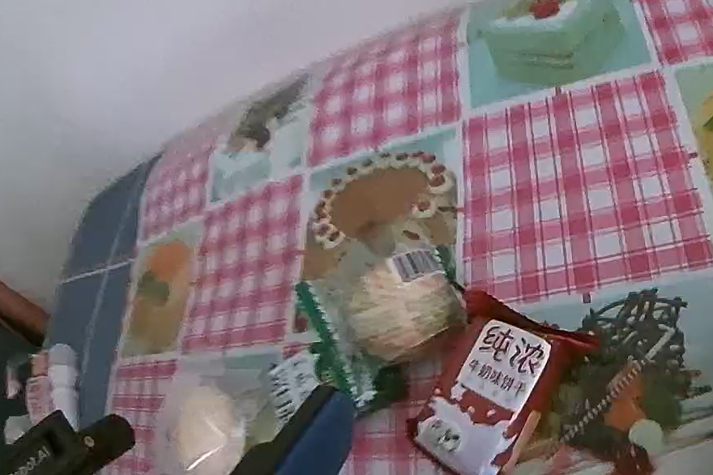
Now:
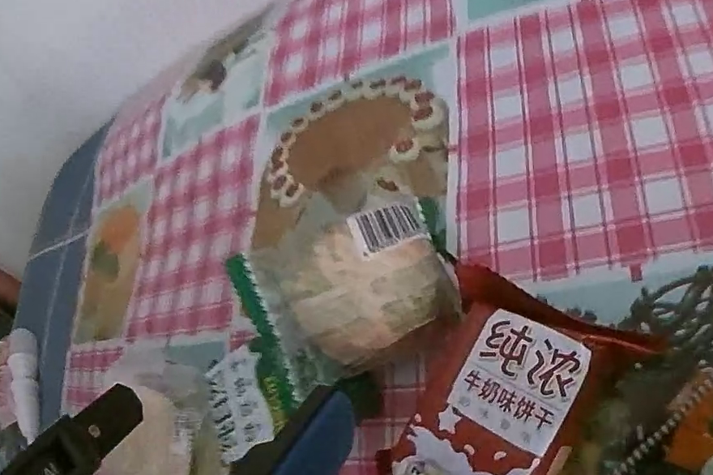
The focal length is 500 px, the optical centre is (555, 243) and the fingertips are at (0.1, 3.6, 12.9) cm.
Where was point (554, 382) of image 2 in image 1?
[526, 365]
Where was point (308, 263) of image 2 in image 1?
[359, 288]
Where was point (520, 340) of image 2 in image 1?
[505, 339]
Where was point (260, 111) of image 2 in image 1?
[303, 171]
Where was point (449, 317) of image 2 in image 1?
[458, 327]
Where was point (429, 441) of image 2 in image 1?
[444, 406]
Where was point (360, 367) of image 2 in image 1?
[396, 360]
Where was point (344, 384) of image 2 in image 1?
[384, 373]
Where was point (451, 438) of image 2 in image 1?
[459, 403]
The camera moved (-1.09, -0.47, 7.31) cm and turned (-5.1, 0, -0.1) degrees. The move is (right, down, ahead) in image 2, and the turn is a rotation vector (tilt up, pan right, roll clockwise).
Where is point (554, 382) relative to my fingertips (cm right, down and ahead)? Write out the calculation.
In image 1: (526, 365)
Lens distortion: small
Corrected for the turn = (526, 365) rotated by (5.1, 0, 0.1) degrees = (526, 319)
Parallax in y = 319 - 382 = -63 px
Pixels from centre = 319 - 243 = 76 px
Depth = (focal length * move down - pixels from centre * move ahead) / parallax = (500 * (-0.47) - 76 * 7.31) / (-63) = (-235 - 555.56) / (-63) = -790.56 / (-63) = 12.5 cm
Right of the camera = (x - centre x) * depth / focal length = (554 - 555) * 12.5 / 500 = 0.0 cm
Down from the camera = (y - centre y) * depth / focal length = (382 - 243) * 12.5 / 500 = 3.5 cm
Offset = (right, down, depth) - fingertips = (0.0, 3.5, 12.5) - (0.1, 3.6, 12.9) = (-0.1, -0.1, -0.4) cm
Between the fingers? yes
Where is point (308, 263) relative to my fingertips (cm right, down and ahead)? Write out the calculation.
In image 1: (359, 288)
Lens distortion: too large to triangulate
Depth by eye ~ 14.8 cm
Right of the camera ~ -8.0 cm
Down from the camera ~ 0.6 cm
Offset = (right, down, depth) - fingertips = (-8.0, 0.6, 14.8) - (0.1, 3.6, 12.9) = (-8.1, -3.0, 1.9) cm
Between the fingers? no
